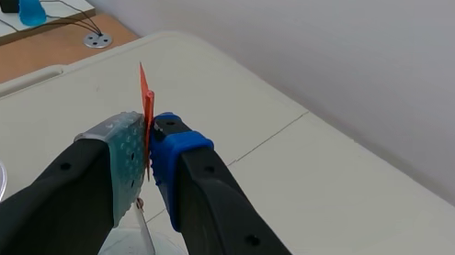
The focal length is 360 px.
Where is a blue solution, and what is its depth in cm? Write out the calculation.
Location: (31, 11)
Edge pixels: (18, 12), (40, 4)
Apparent size = sqrt((40 - 18)**2 + (12 - 4)**2) = 23 px
Real size ~ 6.1 cm
Depth = focal length * real size / apparent size = 360 * 6.1 / 23 = 95.5 cm
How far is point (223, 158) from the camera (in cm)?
41.2
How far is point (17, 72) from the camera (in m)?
0.84
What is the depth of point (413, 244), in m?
0.35
